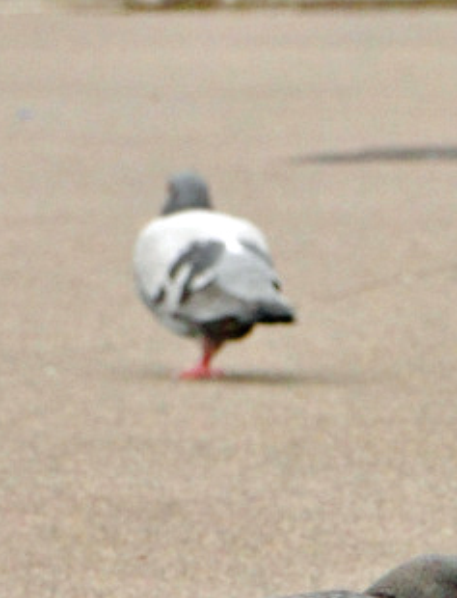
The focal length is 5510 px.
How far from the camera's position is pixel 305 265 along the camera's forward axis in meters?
19.4

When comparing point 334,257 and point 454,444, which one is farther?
point 334,257

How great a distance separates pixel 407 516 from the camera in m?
11.8

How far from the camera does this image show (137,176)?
81.9ft

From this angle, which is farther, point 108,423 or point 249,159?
point 249,159

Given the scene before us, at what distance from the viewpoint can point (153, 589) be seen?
34.6ft

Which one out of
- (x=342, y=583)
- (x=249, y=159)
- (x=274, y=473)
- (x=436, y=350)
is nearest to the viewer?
(x=342, y=583)

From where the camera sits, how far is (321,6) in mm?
49768

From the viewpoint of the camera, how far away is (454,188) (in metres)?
23.8

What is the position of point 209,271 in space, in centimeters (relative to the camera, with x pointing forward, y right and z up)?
(1449, -5, 7)

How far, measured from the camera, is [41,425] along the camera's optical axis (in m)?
13.9

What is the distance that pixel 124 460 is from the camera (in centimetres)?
1313

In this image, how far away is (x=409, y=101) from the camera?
32.4m

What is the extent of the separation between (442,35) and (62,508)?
30644mm

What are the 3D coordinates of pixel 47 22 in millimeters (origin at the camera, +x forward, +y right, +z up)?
(46984, -1545, 2358)

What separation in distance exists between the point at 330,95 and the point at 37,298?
1550 cm

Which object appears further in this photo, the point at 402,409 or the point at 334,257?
the point at 334,257

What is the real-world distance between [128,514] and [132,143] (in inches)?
626

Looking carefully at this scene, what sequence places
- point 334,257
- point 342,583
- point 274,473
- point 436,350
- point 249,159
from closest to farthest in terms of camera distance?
point 342,583 → point 274,473 → point 436,350 → point 334,257 → point 249,159

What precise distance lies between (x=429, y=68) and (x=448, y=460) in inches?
927

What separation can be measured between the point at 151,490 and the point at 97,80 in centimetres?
2326

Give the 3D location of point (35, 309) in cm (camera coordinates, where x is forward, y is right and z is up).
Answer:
(1756, -61, -3)

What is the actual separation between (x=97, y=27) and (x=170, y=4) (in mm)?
5142
